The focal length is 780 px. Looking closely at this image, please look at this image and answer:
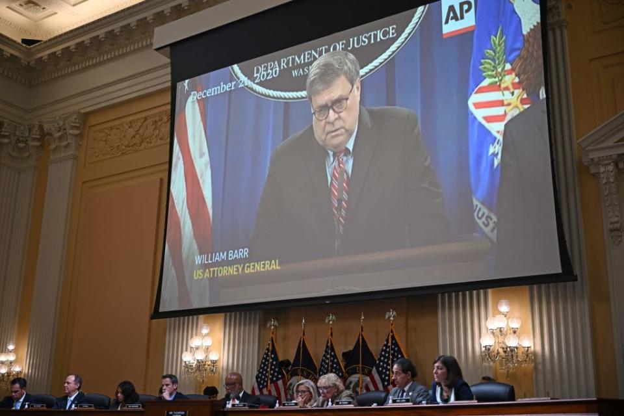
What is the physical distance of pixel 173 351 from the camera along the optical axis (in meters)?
9.66

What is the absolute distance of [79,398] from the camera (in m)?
8.02

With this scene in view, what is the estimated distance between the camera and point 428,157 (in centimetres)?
771

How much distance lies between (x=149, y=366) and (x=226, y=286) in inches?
77.6

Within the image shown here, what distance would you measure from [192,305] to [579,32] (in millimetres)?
5159

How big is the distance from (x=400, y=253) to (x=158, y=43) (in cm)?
488

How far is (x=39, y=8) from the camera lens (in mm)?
12078

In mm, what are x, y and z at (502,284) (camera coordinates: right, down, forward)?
(1692, 680, 6914)

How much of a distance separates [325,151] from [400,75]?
114cm

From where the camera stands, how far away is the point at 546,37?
7.19m

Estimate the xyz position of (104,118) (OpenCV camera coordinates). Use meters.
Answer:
(-3.14, -1.35, 11.77)

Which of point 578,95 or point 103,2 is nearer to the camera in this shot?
point 578,95

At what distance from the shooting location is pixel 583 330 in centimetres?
692

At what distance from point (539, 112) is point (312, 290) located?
113 inches

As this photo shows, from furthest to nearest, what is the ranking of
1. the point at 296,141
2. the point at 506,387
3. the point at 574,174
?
the point at 296,141
the point at 574,174
the point at 506,387

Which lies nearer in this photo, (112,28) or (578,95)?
(578,95)

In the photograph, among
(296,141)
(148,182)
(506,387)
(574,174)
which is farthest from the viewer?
(148,182)

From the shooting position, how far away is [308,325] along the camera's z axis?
8.67 meters

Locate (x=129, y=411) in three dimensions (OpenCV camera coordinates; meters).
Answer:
(-1.52, 1.69, 6.45)

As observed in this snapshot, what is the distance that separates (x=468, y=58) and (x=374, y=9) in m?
1.37

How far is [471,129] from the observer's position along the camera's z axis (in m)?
7.50

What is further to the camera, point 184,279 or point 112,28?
point 112,28

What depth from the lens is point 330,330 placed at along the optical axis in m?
8.41
